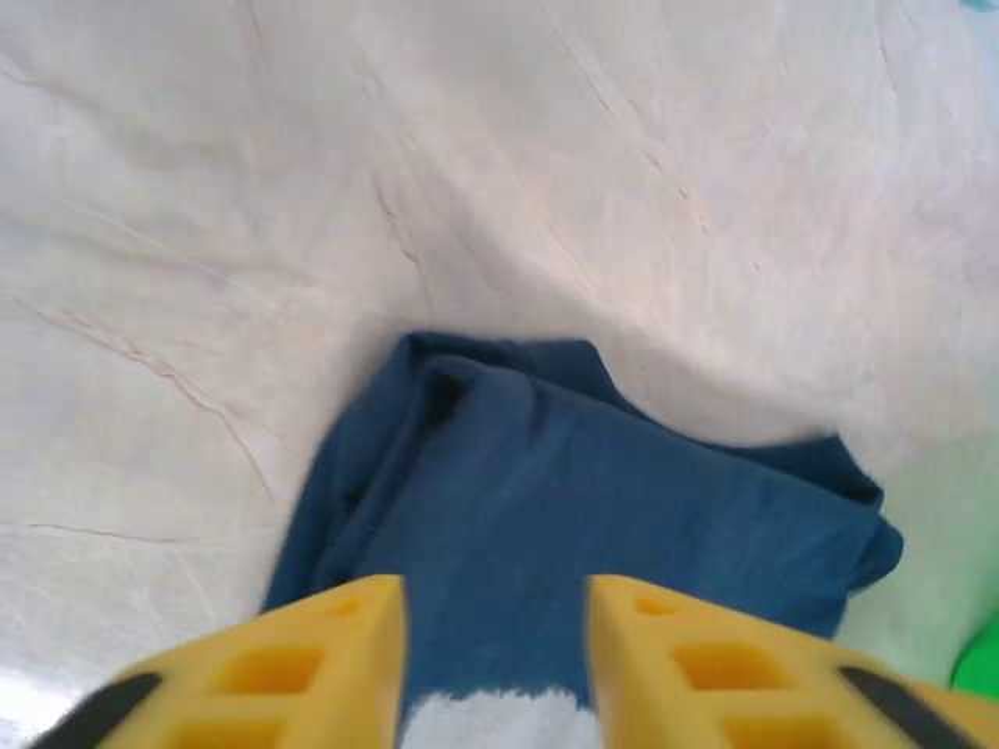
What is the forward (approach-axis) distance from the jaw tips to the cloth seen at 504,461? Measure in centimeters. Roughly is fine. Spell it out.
seven centimetres
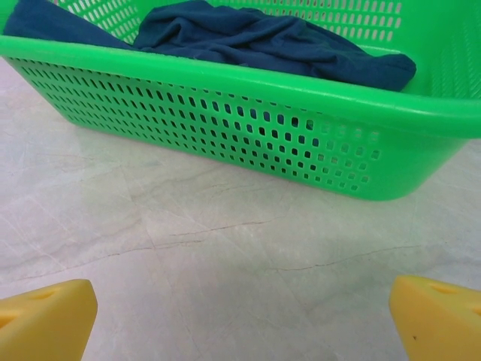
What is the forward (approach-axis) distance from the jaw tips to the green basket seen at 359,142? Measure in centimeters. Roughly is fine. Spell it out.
seven centimetres
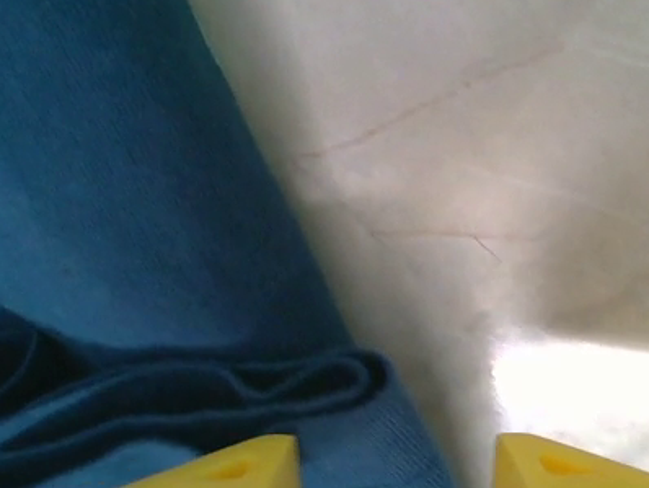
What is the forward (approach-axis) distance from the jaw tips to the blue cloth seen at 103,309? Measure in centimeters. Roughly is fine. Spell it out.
three centimetres
